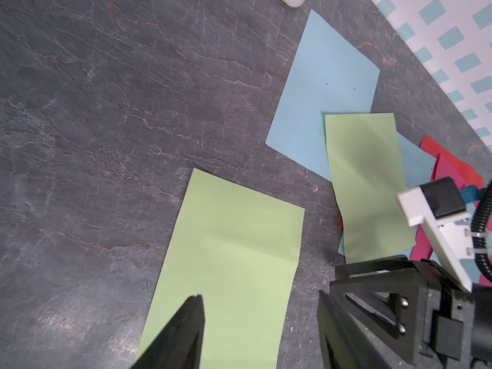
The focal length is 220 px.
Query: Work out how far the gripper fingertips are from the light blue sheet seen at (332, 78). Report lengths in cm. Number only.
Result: 31.7
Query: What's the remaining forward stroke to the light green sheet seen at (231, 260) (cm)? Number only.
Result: 11.1
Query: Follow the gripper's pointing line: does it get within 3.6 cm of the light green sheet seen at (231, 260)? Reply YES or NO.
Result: NO
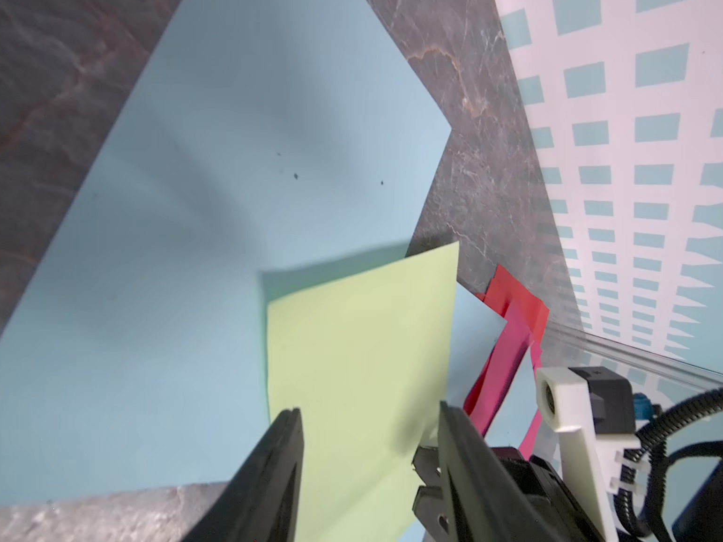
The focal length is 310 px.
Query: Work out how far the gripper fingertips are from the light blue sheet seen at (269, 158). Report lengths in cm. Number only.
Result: 9.9
